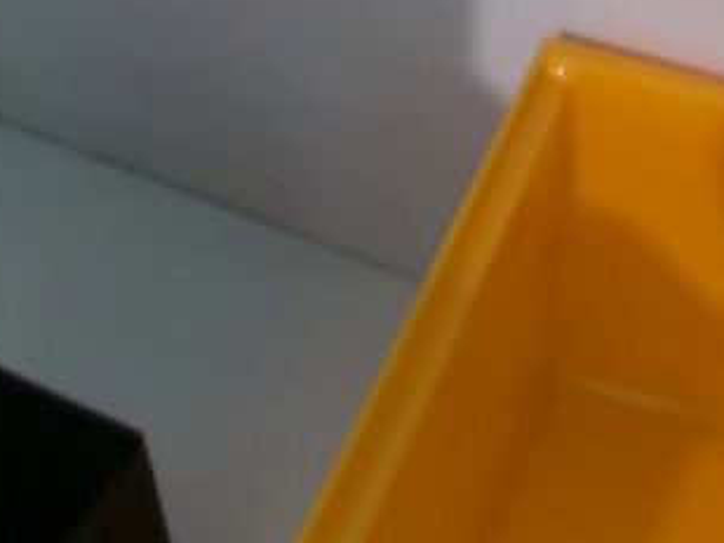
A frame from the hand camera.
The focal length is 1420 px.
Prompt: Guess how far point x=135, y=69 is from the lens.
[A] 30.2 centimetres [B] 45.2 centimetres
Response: B

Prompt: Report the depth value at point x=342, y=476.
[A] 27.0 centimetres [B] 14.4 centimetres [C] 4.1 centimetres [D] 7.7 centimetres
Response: A

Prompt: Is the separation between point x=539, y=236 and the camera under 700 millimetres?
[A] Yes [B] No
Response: A

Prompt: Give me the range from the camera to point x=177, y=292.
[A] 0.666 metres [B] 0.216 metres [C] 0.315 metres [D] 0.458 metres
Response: D

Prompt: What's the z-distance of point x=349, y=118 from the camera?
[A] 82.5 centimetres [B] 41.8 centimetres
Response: B

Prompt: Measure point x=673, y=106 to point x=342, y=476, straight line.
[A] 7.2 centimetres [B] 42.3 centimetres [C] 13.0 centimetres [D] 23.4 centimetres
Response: C

